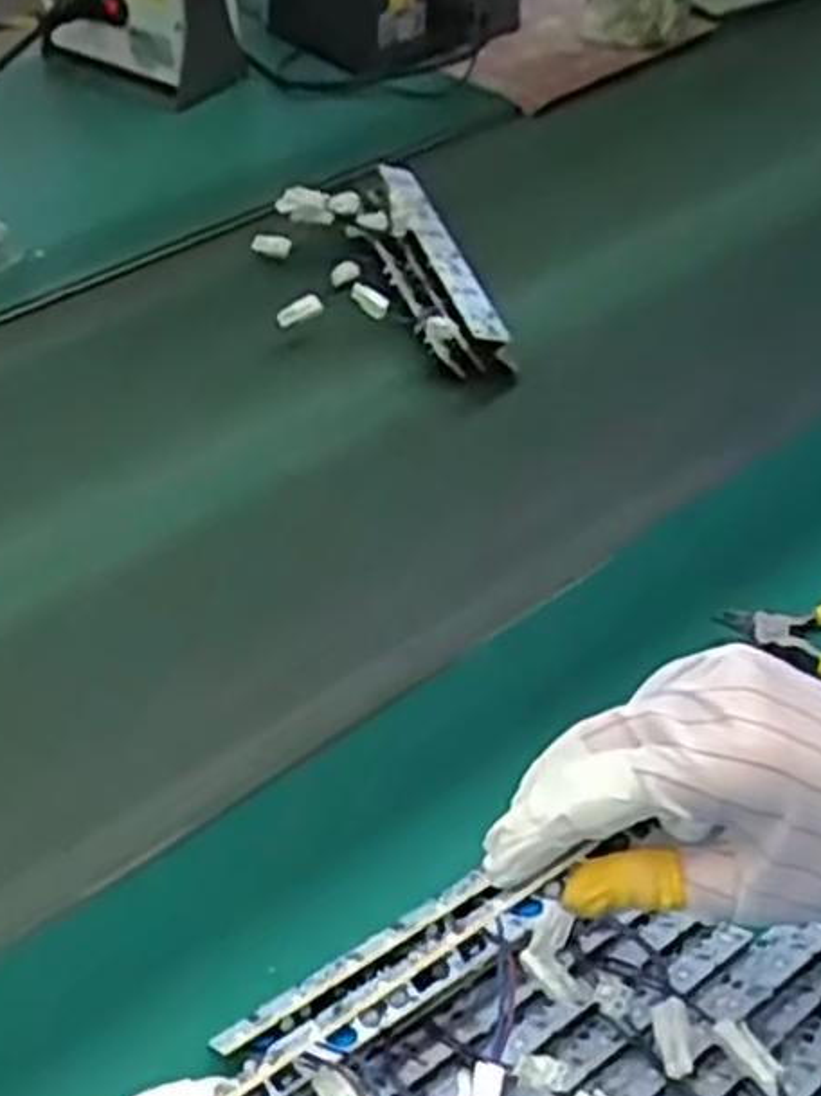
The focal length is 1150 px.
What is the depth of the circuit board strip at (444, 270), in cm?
68.9
